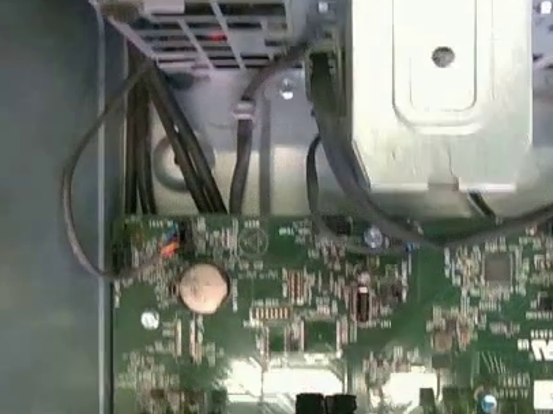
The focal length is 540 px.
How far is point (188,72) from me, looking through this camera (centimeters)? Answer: Roughly 23.7 cm from the viewpoint.
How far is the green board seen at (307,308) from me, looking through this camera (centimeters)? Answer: Roughly 22.7 cm from the viewpoint.
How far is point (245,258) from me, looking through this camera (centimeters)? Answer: Roughly 22.8 cm from the viewpoint.
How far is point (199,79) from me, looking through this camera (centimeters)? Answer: Roughly 24.3 cm from the viewpoint.
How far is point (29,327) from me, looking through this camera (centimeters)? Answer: Roughly 16.9 cm from the viewpoint.
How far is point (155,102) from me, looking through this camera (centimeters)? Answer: Roughly 23.7 cm from the viewpoint.
